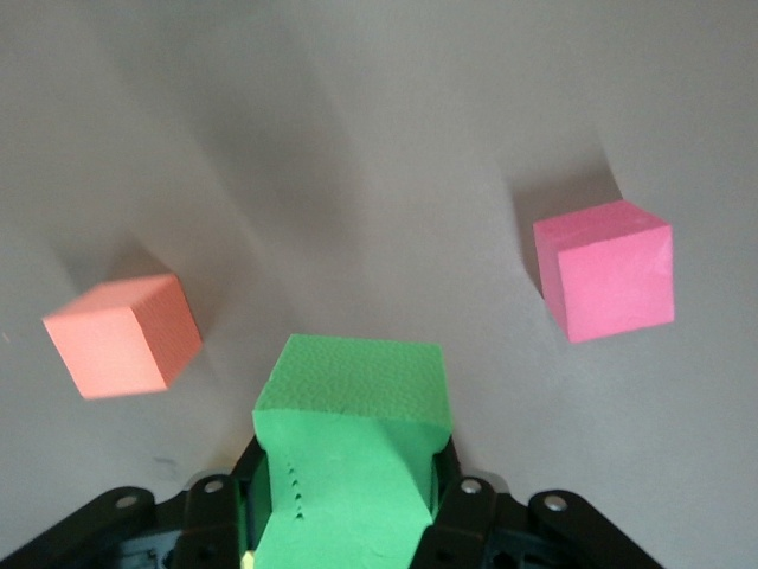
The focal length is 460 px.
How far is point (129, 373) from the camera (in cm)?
29.9
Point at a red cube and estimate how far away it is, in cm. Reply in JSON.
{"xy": [608, 282], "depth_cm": 25.2}
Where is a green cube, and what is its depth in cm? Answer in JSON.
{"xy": [351, 392], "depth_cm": 13.9}
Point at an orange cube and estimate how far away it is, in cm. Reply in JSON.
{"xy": [123, 334], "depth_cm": 28.7}
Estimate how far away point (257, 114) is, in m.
0.285
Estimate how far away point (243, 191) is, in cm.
30.5
